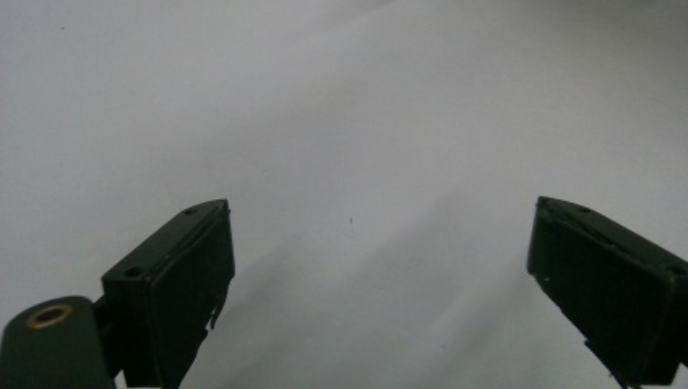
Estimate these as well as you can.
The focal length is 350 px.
hey which is further back, point (158, 29) or point (576, 154)
Answer: Point (158, 29) lies farther out.
Which of the two, point (229, 263) or point (542, 177), is further from the camera?
Answer: It's point (542, 177).
How far is point (237, 318) from where the picture was taken? Roughly is fine.
Answer: 11 centimeters from the camera.
When you look at this photo, can you tell me which of the two, point (104, 17) or point (656, 141), is positioned farther away from the camera that took it?
Answer: Farther: point (104, 17)
